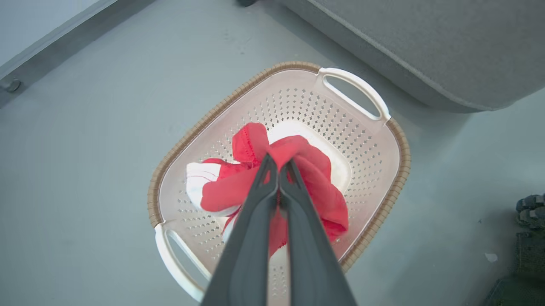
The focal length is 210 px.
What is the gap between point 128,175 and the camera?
0.416 metres

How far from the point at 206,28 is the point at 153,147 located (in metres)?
0.332

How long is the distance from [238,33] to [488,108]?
51.8 centimetres

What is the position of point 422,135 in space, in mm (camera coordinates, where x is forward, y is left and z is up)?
(425, -309, 22)

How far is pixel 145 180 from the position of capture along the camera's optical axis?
41.1 centimetres

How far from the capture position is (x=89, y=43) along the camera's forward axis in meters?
0.532

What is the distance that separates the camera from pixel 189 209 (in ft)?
0.910

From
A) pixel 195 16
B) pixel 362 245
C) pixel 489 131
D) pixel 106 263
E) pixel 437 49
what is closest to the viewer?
pixel 362 245

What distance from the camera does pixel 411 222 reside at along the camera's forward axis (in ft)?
1.231

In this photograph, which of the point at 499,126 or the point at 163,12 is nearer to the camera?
the point at 499,126

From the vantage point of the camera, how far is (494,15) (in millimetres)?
219

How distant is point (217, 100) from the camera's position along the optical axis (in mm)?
463

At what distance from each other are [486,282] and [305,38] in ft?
1.982

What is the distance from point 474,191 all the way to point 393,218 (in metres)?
0.175

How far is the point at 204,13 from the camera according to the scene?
0.549m

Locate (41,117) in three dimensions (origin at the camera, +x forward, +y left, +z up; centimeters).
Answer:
(46.5, 54.2, 6.8)

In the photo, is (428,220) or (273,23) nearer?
(428,220)
